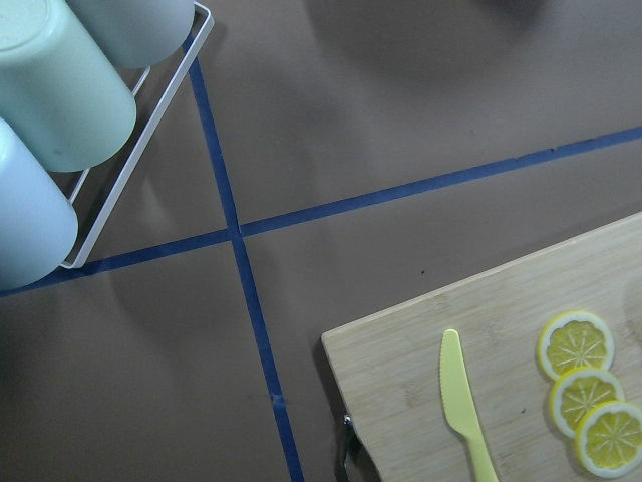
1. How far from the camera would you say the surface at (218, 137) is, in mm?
370 millimetres
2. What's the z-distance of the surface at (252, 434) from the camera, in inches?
14.1 inches
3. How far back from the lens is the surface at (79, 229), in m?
0.358 metres
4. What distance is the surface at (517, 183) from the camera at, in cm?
37.6 centimetres
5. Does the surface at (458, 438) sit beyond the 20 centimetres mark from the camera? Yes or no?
yes
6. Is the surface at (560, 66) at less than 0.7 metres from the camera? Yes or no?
yes
